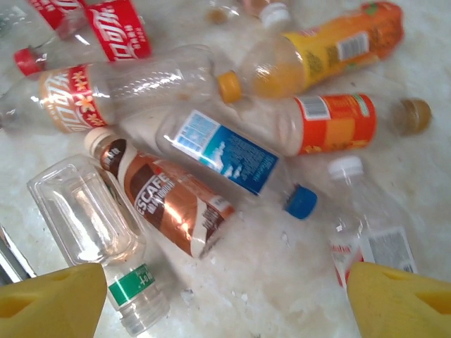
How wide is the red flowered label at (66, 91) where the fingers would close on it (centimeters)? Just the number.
4.4

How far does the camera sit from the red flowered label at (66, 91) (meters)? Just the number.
0.247

